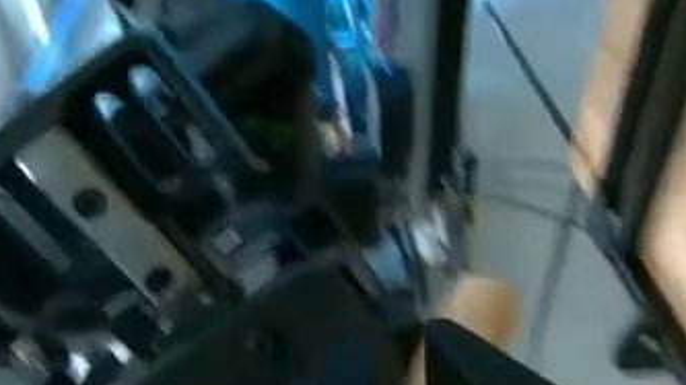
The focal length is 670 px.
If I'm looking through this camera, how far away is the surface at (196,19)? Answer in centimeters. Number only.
29.2
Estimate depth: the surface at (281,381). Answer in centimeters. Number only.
12.3
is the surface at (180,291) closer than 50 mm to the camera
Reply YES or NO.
NO
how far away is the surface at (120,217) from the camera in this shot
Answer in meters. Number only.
0.121
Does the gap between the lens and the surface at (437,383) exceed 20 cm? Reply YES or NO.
NO
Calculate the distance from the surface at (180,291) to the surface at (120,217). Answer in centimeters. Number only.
1.9
